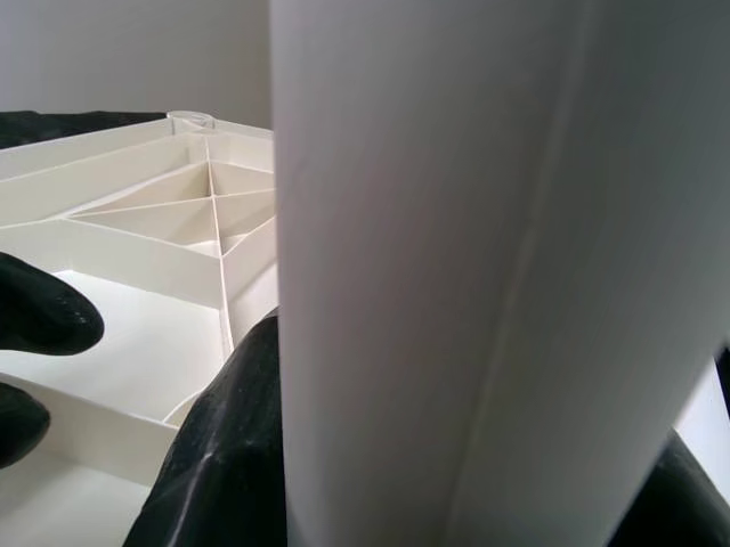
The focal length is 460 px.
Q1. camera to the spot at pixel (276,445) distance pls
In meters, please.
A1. 0.060

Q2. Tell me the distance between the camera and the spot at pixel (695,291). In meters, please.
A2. 0.051

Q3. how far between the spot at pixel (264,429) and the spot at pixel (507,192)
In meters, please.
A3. 0.042

